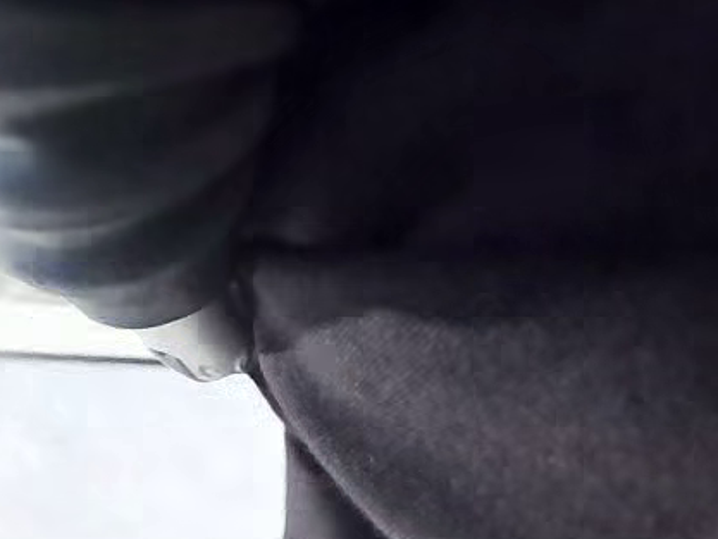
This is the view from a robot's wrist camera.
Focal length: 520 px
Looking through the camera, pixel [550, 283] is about 2.5 inches away.
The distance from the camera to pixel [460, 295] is 2.6 inches.
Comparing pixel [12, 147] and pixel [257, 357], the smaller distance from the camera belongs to pixel [12, 147].
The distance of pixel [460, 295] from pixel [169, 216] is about 1.5 inches.
